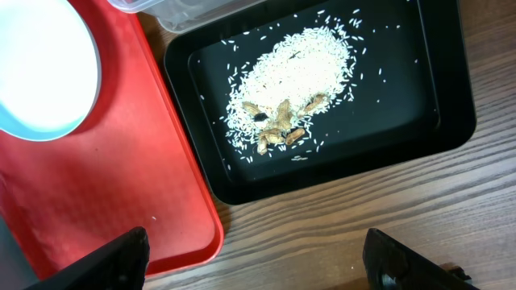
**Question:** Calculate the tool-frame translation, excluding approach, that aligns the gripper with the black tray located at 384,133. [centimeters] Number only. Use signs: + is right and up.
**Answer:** (14.2, -3.8)

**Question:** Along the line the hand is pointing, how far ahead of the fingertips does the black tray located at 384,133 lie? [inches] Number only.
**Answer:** 7.8

